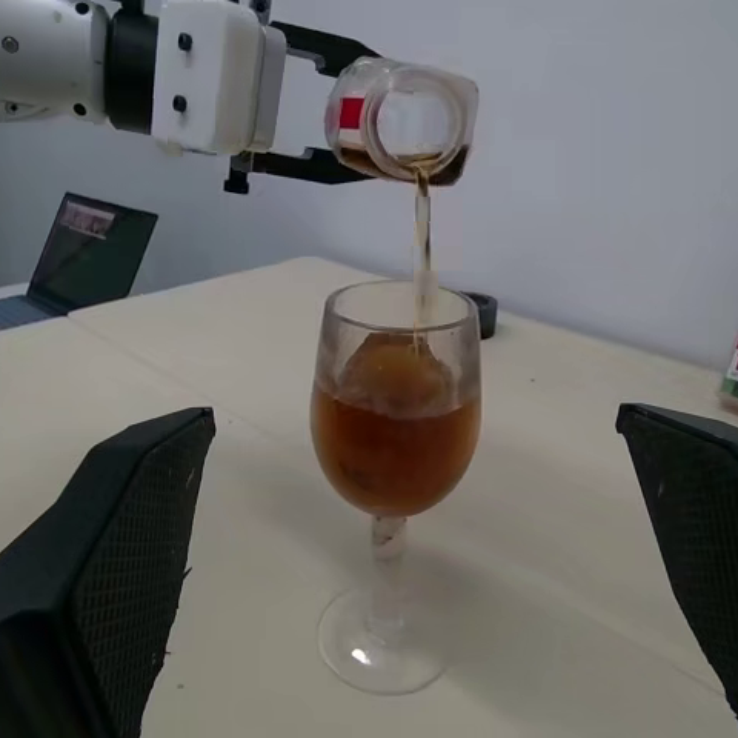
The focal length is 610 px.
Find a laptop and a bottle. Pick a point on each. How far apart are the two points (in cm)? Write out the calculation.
Laptop: at (93, 254), depth ~ 95.6 cm
Bottle: at (400, 119), depth ~ 22.7 cm
Offset in the image plane ~ 44.2 cm
Depth offset = 95.6 - 22.7 = 72.9 cm
Total distance = sqrt(offset in the image plane**2 + depth offset**2) = sqrt(44.2**2 + 72.9**2) = 85.3 cm
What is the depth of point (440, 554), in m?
0.340
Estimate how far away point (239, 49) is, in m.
0.196
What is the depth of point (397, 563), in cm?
26.4
